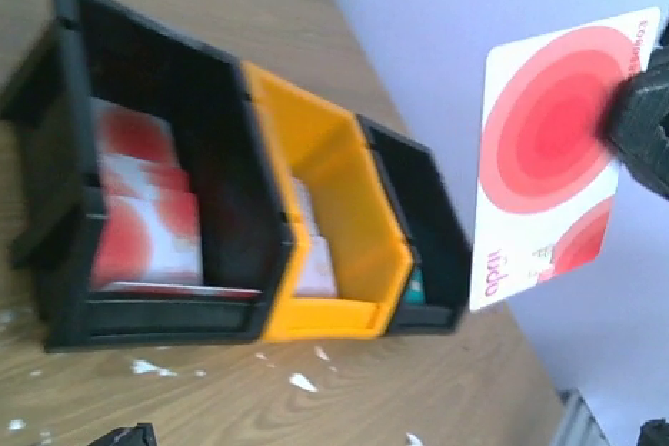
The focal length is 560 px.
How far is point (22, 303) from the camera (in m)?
0.265
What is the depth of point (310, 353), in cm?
40.7
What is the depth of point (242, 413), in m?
0.335
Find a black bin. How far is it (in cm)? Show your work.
Pixel: (97, 47)
Opposite edges: (126, 8), (162, 344)
Size in the image = √((162 − 126)² + (344 − 8)²) = 338 px
Physical size ≈ 18.2 cm
Distance = focal length × physical size / size in the image = 560 × 18.2 / 338 = 30.2 cm
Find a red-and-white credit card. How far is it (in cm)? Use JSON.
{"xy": [549, 169], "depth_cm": 15.5}
